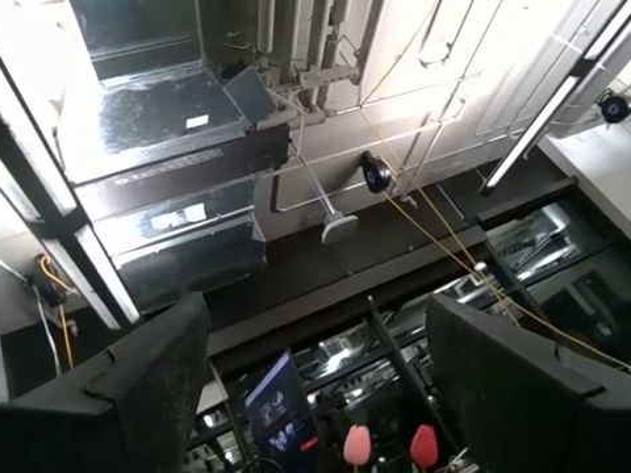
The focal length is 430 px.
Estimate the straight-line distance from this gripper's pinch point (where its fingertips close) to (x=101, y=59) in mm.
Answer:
1681

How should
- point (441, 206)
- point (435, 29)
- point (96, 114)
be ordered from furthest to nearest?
point (441, 206) → point (435, 29) → point (96, 114)

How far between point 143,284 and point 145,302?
28.6 centimetres

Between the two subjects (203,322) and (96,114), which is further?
(96,114)

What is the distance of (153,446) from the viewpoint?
0.227 feet

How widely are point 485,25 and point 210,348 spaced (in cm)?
311.0

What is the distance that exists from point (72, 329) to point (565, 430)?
12.676ft

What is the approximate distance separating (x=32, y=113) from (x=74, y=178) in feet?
2.654

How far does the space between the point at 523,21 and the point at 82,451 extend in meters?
3.801

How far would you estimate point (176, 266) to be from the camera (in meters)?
2.988

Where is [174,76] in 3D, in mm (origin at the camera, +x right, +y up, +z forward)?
(-568, 641, 1668)

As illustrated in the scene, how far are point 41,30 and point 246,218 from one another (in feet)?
5.242

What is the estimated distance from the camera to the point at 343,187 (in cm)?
388.2

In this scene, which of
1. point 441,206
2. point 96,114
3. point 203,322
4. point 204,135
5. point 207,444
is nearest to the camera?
point 203,322

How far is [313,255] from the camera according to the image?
12.979 feet

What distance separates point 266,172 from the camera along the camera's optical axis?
2655 mm

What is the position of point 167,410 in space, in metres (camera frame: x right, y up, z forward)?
(-0.027, -0.031, 0.075)

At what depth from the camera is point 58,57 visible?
1748mm

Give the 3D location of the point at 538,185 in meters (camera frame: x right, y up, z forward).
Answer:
(2.572, 0.586, 5.129)

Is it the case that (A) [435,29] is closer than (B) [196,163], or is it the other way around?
(B) [196,163]

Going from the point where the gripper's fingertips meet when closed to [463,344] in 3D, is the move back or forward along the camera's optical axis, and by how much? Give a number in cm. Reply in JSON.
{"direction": "back", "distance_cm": 2.0}

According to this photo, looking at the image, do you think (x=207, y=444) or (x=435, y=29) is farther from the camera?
(x=207, y=444)

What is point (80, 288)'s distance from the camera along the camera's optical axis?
2002mm

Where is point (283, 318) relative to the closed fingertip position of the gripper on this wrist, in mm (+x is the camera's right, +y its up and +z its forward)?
(-276, -666, 3438)

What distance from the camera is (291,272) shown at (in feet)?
12.529

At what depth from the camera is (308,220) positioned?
13.126 feet

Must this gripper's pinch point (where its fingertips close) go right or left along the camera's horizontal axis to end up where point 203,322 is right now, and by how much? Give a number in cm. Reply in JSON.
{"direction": "left", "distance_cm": 2.8}
